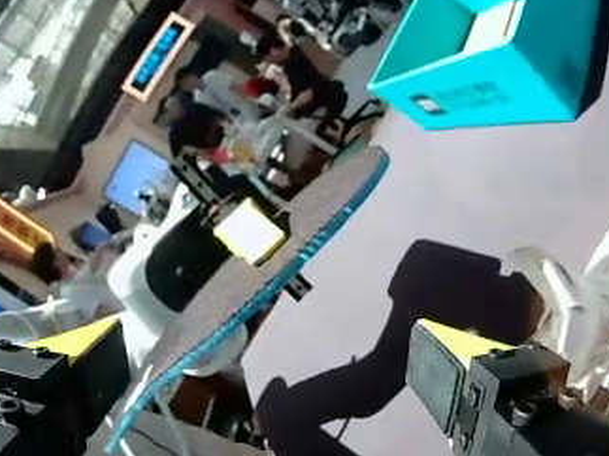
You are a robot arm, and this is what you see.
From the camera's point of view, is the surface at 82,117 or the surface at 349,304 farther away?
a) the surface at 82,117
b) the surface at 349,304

a

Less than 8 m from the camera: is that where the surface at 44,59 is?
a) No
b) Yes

b

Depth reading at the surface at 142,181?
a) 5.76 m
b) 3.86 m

a

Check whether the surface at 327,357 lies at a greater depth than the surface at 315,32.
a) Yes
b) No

b

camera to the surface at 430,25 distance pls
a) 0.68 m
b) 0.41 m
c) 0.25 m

a

